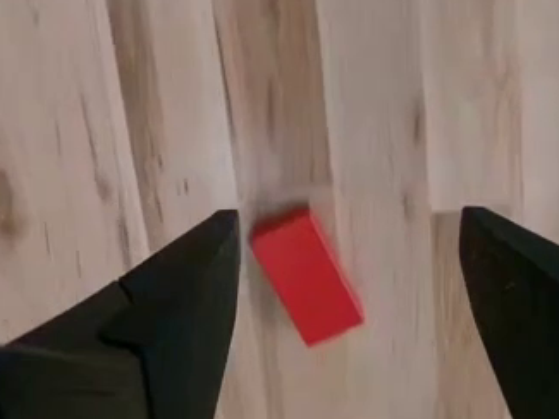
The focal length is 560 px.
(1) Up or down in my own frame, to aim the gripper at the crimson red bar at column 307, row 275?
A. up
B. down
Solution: B. down
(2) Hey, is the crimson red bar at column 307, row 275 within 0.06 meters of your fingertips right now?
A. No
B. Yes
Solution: A. No
